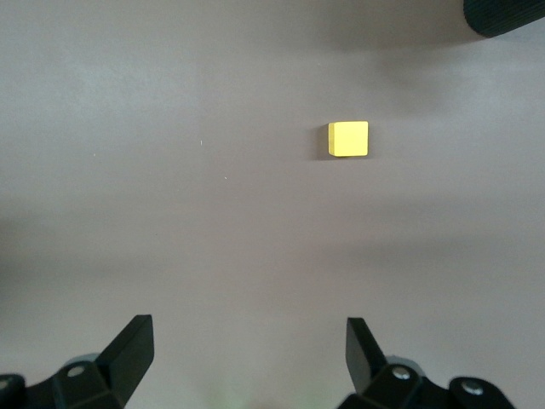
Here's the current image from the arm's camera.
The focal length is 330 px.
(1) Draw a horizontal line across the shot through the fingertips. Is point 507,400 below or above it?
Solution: In the shot, point 507,400 is below the fingertips.
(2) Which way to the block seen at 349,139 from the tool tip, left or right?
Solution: For the block seen at 349,139, it's right.
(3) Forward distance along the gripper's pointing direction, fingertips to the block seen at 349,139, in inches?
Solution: Close to 13.0 inches.
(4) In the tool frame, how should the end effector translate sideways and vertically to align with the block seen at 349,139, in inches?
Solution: The gripper should go 4.8 inches right and 4.7 inches up.
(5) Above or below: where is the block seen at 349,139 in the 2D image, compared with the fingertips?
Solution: The block seen at 349,139 appears above the fingertips in the 2D image.
